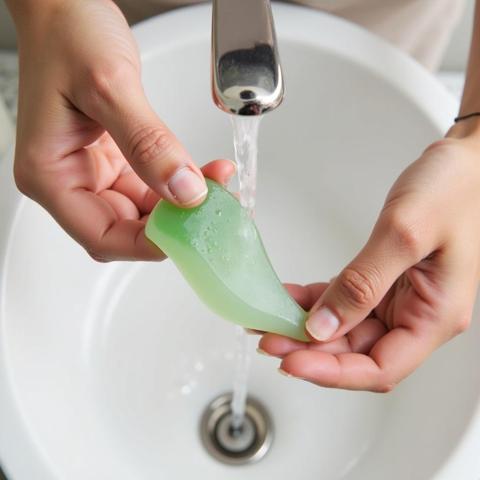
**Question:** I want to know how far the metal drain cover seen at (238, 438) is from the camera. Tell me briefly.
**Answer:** 63.0 cm, roughly.

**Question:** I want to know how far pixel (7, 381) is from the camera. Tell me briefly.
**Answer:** 53.3 cm, roughly.

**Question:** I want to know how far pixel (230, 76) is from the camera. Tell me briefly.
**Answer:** 41.0 cm, roughly.

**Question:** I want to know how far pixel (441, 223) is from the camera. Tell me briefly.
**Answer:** 52.0 cm, roughly.

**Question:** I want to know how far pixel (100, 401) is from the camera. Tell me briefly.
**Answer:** 60.7 cm, roughly.

